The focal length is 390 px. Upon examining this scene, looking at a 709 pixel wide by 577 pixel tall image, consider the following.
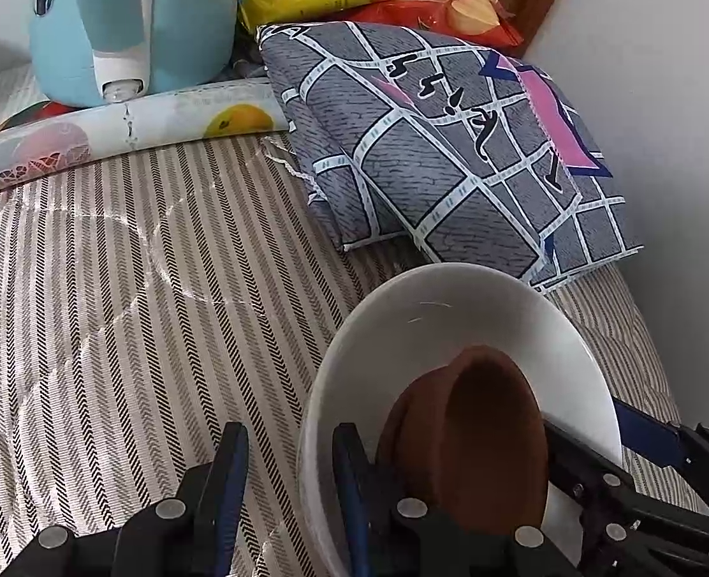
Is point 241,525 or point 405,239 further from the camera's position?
point 405,239

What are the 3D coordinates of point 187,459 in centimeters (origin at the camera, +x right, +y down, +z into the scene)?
(-5.8, 6.0, 12.0)

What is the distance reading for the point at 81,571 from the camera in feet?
0.155

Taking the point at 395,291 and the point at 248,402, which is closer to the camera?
the point at 395,291

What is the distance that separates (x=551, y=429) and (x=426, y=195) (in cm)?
10.3

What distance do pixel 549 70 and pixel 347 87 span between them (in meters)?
0.409

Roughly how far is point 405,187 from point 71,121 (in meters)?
0.170

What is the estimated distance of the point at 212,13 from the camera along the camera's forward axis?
0.187 meters

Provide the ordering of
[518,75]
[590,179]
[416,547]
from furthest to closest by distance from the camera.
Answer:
[590,179] → [518,75] → [416,547]

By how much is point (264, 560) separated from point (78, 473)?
75 millimetres

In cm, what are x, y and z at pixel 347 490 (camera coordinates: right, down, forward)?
(0.0, 4.7, 8.3)

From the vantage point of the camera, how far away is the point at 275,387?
0.478 feet

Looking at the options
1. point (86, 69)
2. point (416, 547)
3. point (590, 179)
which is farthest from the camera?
point (590, 179)

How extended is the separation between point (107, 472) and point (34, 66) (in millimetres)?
260

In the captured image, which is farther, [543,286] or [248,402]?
[543,286]

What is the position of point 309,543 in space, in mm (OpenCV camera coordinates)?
(-13, 91, 119)

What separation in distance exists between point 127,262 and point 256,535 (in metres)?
0.126

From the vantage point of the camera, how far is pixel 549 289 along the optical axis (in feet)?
0.775

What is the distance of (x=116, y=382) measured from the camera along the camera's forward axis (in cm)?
12.5

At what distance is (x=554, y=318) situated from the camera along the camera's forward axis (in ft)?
0.442

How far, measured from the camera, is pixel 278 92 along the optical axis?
0.187 metres

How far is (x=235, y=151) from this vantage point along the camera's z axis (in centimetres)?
20.7

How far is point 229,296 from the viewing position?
16.1 cm
